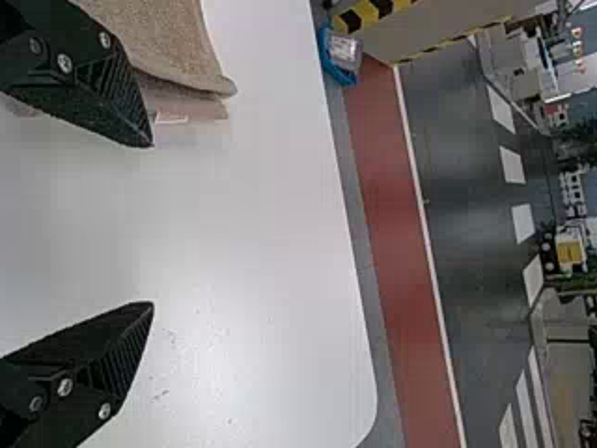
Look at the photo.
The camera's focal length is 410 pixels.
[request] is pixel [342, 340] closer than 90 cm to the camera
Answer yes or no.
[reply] yes
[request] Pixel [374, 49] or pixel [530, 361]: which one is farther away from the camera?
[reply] pixel [530, 361]
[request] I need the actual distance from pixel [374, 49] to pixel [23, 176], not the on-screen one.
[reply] approximately 265.0 cm
